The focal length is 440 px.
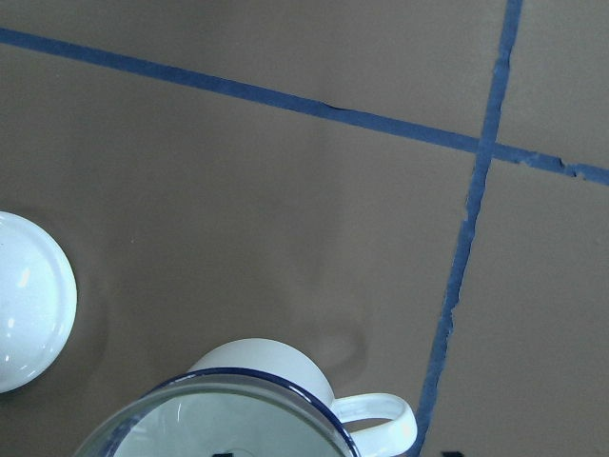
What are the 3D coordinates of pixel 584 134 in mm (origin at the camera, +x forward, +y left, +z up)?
(270, -172, 59)

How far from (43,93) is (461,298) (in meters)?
0.287

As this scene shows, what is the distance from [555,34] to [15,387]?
391mm

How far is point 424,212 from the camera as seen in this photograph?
268 mm

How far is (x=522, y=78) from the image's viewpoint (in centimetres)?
27.2

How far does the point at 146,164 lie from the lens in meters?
0.272

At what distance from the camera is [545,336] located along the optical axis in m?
0.265

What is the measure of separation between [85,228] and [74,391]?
0.099m

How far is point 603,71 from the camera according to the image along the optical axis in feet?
0.893

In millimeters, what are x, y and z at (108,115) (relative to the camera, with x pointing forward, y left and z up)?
(273, 121, 71)

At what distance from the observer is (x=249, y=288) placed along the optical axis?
0.268 m

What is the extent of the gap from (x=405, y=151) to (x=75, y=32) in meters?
0.221

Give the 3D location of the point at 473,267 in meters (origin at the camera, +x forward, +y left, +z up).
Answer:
(0.267, -0.102, -0.022)

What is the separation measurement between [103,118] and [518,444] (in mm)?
320

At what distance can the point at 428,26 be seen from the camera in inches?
10.83

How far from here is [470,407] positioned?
0.264 meters

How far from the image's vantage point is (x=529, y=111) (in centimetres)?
27.1

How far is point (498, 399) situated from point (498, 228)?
10.2cm
